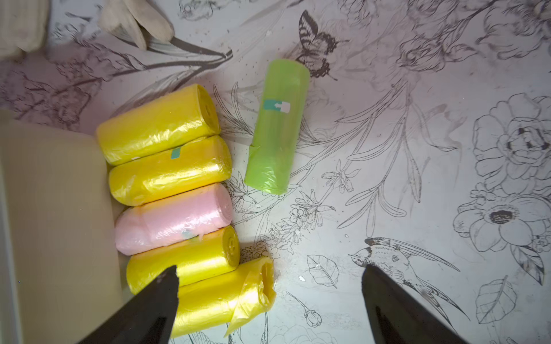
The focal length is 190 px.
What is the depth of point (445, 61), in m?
0.224
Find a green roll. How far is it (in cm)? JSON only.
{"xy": [277, 127], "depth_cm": 20.2}
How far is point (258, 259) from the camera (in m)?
0.232
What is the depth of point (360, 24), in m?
0.233
